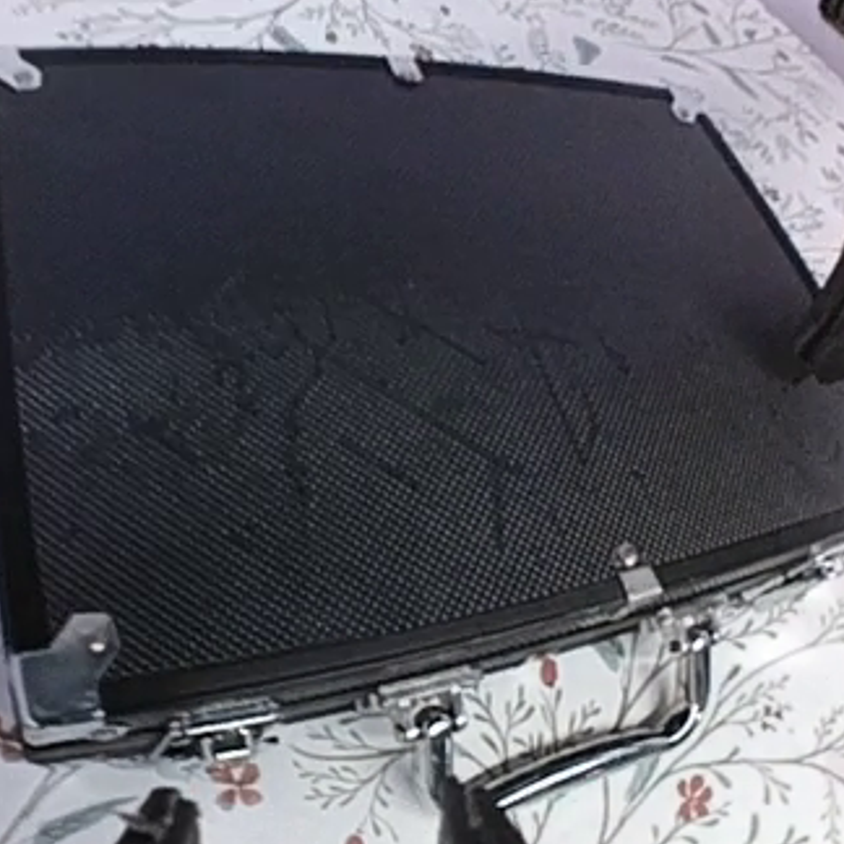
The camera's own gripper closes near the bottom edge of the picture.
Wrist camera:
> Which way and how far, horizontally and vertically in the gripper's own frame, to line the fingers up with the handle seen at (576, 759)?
7.5 cm right / 11.6 cm down
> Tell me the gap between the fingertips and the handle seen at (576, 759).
around 17.3 cm
